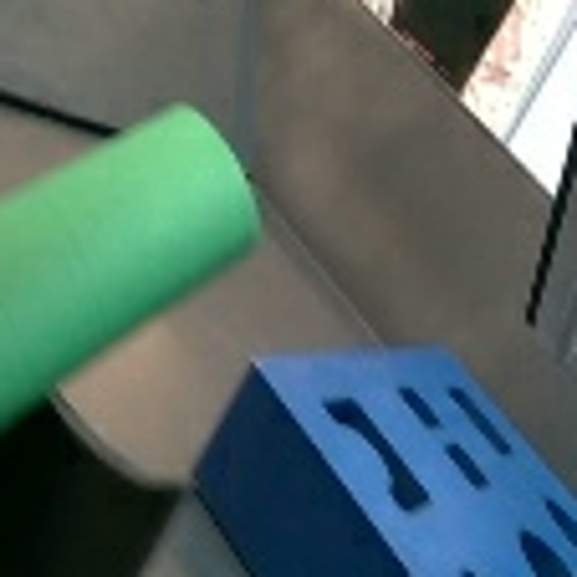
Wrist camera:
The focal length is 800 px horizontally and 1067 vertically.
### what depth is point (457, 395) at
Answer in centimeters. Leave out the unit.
47.7

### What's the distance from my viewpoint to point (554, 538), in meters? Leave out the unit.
0.405

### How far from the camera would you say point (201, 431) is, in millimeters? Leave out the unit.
369

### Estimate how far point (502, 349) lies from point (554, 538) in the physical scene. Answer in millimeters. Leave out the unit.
185

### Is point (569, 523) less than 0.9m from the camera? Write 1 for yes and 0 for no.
1

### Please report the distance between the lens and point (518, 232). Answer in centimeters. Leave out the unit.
58.6

